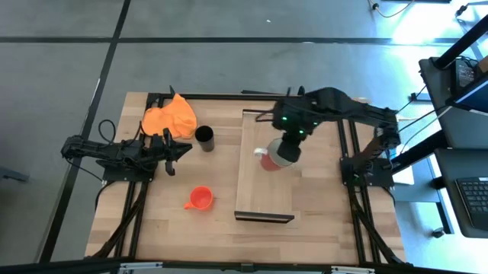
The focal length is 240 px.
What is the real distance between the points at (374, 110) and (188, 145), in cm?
61.2
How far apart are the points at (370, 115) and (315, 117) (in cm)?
14.1
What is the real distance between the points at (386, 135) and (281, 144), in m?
0.279
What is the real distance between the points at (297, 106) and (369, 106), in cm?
18.2
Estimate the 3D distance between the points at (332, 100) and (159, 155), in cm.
59.5
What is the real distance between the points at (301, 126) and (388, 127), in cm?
21.8
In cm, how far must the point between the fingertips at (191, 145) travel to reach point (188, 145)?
1.1
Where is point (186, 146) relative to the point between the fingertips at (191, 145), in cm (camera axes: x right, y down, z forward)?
-2.0, 0.3, 0.1
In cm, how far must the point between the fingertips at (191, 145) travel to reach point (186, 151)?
2.7
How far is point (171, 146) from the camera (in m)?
0.894
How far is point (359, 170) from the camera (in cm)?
91.6
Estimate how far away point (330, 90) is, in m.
0.575
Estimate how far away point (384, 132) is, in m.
0.648
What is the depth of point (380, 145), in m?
0.704
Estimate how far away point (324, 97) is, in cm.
57.1
